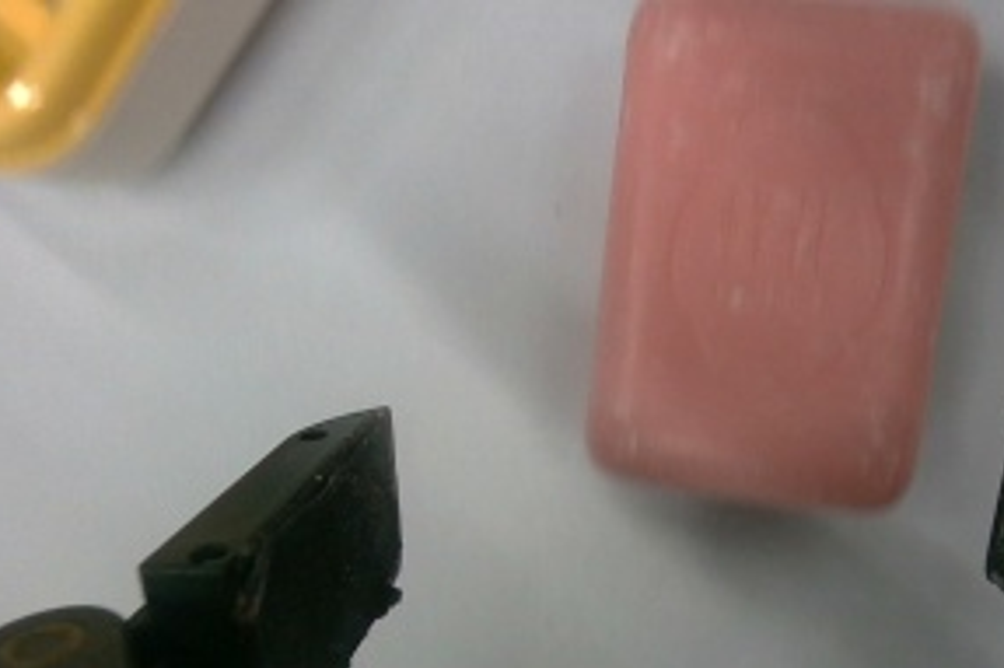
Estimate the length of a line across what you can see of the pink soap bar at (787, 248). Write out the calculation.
Actual size ≈ 5.2 cm
Edge pixels: (610, 229), (947, 266)
Size in the image = √((947 - 610)² + (266 - 229)²) = 339 px
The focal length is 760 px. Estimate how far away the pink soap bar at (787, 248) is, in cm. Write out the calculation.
Distance = focal length · actual size / size in the image = 760 · 5.2 / 339 = 11.7 cm
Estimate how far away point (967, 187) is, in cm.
13.8
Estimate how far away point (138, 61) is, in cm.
11.5
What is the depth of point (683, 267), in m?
0.116
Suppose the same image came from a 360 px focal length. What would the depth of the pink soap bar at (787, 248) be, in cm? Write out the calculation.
Distance = focal length · actual size / size in the image = 360 · 5.2 / 339 = 5.5 cm
